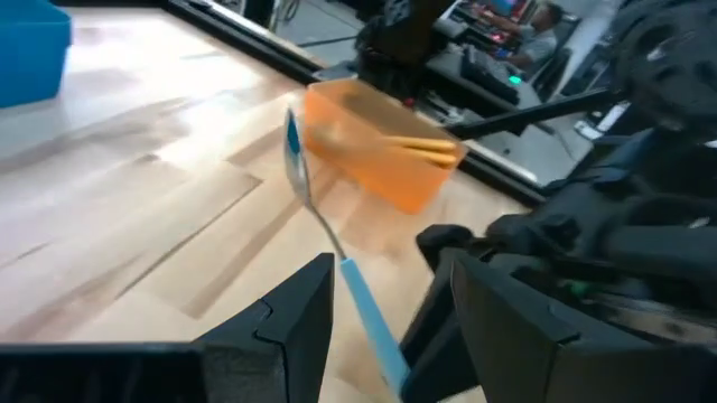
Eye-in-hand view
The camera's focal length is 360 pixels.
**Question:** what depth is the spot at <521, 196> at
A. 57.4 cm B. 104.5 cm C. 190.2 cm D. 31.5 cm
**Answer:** A. 57.4 cm

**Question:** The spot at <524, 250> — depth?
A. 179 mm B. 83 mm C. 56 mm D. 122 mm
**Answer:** A. 179 mm

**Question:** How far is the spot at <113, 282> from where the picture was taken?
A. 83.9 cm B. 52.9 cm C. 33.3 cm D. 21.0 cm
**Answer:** D. 21.0 cm

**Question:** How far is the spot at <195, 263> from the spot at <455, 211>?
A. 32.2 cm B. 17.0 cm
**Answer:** A. 32.2 cm

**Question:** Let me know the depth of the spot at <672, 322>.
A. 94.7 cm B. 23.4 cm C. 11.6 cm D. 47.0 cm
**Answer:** C. 11.6 cm

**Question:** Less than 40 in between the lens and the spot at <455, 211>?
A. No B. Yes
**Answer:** B. Yes

